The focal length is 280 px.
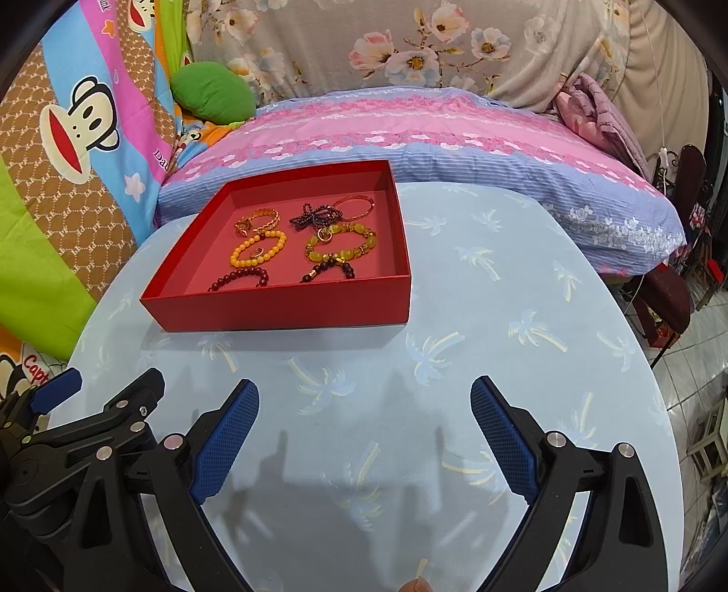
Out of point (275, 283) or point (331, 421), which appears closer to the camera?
point (331, 421)

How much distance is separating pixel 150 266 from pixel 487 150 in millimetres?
592

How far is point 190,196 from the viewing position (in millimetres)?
433

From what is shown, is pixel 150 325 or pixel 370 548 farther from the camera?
pixel 150 325

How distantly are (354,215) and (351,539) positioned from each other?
0.327m

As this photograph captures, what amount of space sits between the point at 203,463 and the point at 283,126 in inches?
30.64

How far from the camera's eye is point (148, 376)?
121mm

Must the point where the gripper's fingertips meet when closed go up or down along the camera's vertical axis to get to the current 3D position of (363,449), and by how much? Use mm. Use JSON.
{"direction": "down", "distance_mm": 53}

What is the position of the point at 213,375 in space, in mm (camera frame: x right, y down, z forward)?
(-124, 56, 201)

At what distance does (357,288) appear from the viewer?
18.9cm

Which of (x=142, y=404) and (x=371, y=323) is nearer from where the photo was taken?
(x=142, y=404)

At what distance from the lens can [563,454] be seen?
54 mm

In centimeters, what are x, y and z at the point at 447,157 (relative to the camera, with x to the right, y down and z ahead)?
(13.2, -24.1, 39.9)

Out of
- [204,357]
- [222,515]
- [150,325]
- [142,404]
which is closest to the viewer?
[142,404]

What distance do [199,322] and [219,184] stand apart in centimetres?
33.1

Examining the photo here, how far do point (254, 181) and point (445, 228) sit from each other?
27.5 cm

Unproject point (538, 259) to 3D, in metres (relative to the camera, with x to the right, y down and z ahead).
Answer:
(0.187, -0.050, 0.261)

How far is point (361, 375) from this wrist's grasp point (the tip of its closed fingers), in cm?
6.7

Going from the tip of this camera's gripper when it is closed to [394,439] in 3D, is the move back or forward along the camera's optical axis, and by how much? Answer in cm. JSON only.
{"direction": "forward", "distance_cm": 3.4}

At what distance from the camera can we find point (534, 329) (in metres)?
0.205

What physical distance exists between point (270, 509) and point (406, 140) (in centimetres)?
54.1

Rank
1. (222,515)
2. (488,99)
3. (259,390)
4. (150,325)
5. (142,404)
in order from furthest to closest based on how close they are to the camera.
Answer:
1. (488,99)
2. (150,325)
3. (259,390)
4. (222,515)
5. (142,404)

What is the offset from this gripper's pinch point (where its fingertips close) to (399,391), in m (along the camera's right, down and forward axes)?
(0.022, 0.021, 0.056)

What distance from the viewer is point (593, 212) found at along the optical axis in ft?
1.241

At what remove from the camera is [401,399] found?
0.594 ft

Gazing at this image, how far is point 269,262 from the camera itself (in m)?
0.290

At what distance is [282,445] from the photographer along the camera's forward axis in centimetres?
16.4
